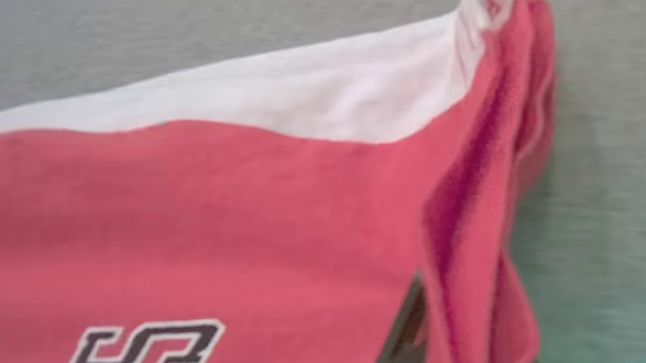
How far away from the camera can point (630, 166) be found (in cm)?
11.7

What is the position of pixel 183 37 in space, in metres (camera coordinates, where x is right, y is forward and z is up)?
(-0.046, 0.209, 0.049)

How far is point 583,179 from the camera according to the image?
0.386 feet

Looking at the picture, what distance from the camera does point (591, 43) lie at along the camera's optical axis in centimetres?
14.8

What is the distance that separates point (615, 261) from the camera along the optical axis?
102mm

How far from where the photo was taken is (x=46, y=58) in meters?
0.234

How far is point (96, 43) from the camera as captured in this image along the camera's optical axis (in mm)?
226

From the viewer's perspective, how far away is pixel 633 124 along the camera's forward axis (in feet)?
0.409

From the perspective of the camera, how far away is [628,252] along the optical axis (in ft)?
0.338

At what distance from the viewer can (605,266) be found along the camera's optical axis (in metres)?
0.102
